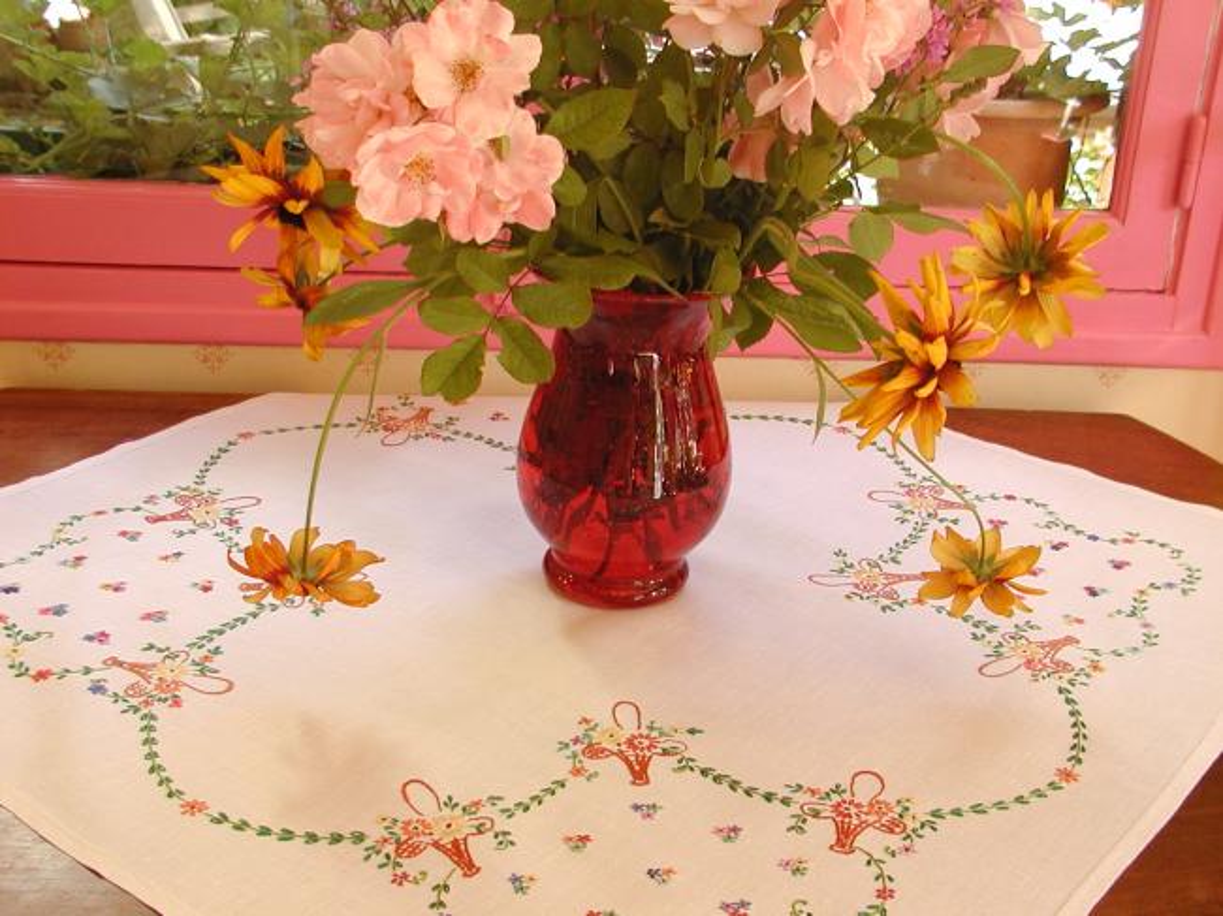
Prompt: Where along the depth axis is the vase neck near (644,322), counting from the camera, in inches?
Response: About 48.4in.

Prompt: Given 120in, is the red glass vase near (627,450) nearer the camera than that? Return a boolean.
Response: True

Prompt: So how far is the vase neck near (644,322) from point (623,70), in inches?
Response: About 6.6in.

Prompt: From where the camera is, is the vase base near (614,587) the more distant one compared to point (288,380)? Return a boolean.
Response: False

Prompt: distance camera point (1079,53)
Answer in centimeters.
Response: About 173.7cm.

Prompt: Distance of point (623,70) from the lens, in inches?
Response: About 45.0in.

